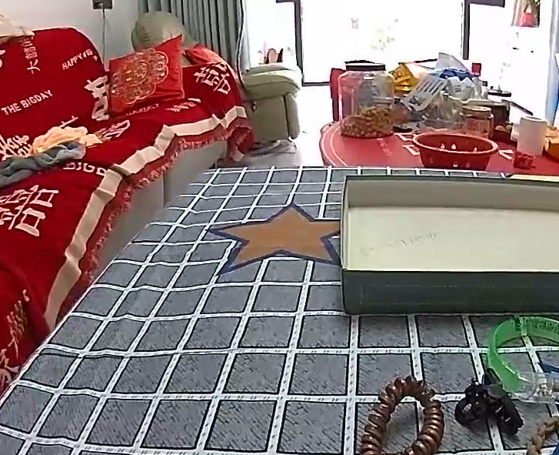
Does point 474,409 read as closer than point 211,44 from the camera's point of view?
Yes

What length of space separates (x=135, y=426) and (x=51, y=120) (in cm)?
184.5

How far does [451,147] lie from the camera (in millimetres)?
1027

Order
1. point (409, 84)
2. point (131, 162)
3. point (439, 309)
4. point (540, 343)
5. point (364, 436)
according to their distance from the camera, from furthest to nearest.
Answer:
point (409, 84) → point (131, 162) → point (439, 309) → point (540, 343) → point (364, 436)

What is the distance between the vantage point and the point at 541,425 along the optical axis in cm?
20.4

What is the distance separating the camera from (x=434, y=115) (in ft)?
4.374

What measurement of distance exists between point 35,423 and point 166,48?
7.404 feet

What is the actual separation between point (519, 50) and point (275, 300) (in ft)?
15.213

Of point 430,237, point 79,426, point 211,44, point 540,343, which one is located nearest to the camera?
point 79,426

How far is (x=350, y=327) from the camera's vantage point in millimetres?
312

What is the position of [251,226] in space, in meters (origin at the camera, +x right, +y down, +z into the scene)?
(-0.028, -0.001, 0.484)

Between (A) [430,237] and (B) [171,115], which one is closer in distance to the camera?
(A) [430,237]

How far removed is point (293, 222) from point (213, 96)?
1.882 metres

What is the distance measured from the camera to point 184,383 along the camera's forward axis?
0.910ft

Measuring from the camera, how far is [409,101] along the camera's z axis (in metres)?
1.441

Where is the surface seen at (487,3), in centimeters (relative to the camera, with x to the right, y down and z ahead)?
(196.2, -238.2, 412.9)

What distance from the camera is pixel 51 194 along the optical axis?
1080 mm

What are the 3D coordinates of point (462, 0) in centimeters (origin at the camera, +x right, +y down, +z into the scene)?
(170.8, -238.7, 418.1)

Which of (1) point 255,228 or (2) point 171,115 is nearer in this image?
(1) point 255,228

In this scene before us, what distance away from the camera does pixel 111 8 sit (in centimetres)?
286.2

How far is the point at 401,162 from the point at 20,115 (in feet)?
4.680

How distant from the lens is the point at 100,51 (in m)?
2.758

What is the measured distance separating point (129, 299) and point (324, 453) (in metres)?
0.228
